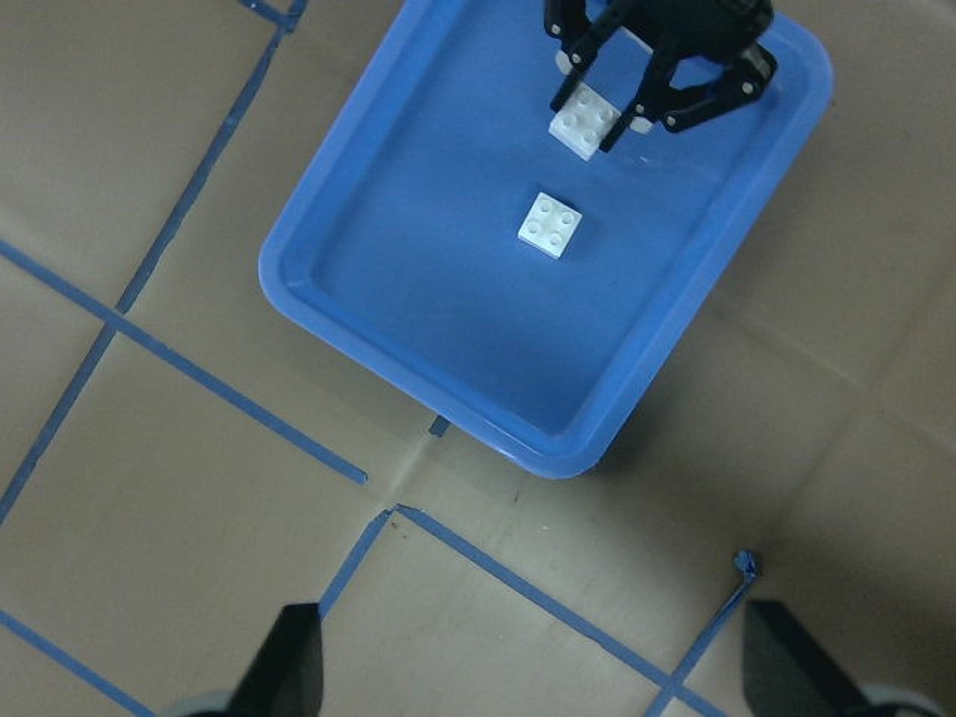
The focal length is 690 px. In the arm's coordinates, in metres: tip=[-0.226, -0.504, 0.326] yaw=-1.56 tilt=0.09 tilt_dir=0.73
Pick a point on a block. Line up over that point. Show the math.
Block: pixel (548, 224)
Where the gripper would land: (529, 428)
Error right in the picture ~ 0.014 m
Error up in the picture ~ 0.140 m
Picture right, in the arm's axes = (cos(yaw), sin(yaw)) = (cos(-1.56), sin(-1.56)) = (0.011, -1.000)
Picture up, in the arm's axes = (-sin(yaw), cos(yaw)) = (1.000, 0.011)
Move = error right * picture right + error up * picture up = 0.014 * (0.011, -1.000) + 0.140 * (1.000, 0.011) = (0.140, -0.012) m
Goal = tip + move = (-0.226, -0.504) + (0.140, -0.012) = (-0.086, -0.516) m
Length of the move = sqrt(0.140**2 + (-0.012)**2) = 0.141 m
Lined up to begin with (within 0.02 m)? 0.141 >= 0.02, so no
